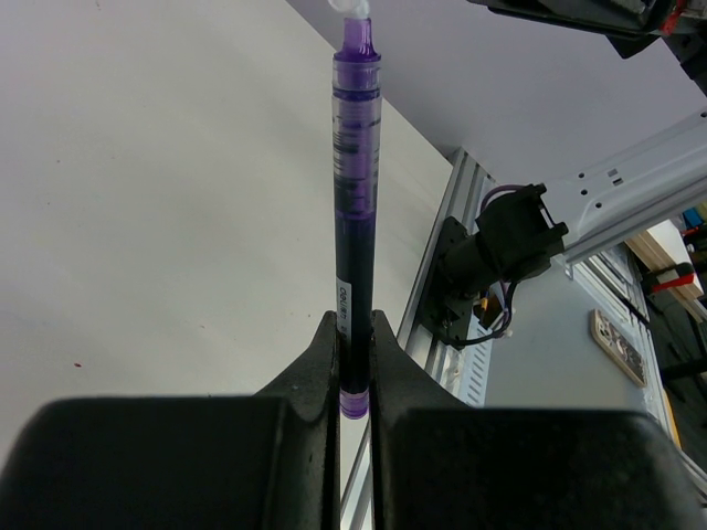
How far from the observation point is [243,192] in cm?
40.6

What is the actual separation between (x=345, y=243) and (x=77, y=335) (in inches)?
9.67

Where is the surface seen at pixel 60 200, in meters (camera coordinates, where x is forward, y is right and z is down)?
(0.298, -0.209, -0.046)

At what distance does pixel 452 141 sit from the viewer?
0.758 meters

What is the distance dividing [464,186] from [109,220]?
0.527 metres

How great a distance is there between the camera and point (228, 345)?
1.073 ft

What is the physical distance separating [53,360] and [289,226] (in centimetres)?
22.4

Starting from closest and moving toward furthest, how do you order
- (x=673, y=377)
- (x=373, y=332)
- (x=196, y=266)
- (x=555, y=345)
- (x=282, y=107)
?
(x=373, y=332) → (x=196, y=266) → (x=282, y=107) → (x=555, y=345) → (x=673, y=377)

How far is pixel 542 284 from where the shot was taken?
2.314ft

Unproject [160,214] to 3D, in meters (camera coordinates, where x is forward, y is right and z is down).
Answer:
(0.342, -0.158, -0.041)

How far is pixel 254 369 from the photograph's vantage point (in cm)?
33.1

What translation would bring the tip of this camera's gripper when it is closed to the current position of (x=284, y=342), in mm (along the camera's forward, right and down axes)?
(210, -61, 44)

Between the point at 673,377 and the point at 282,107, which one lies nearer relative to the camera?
the point at 282,107

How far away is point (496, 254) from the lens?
464 mm

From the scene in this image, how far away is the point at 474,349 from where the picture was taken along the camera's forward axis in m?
0.512

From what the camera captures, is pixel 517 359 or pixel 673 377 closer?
pixel 517 359

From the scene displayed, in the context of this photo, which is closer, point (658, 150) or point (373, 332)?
point (373, 332)

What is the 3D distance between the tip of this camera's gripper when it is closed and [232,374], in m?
0.202

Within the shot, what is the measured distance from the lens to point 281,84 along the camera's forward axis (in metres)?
0.522

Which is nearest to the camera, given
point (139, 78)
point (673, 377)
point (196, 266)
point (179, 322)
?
point (179, 322)

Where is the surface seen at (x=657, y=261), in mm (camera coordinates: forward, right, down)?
(998, 694, -13)

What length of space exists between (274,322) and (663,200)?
2.244ft

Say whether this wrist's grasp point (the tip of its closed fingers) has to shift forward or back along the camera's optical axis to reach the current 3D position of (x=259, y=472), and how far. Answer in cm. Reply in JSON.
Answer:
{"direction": "back", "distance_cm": 11.0}

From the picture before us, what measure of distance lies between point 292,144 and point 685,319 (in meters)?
4.704

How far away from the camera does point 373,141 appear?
8.7 centimetres

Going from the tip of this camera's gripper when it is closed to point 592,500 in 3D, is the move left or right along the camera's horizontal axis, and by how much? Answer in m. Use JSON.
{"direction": "right", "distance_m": 0.018}

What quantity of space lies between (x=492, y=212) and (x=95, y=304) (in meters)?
0.373
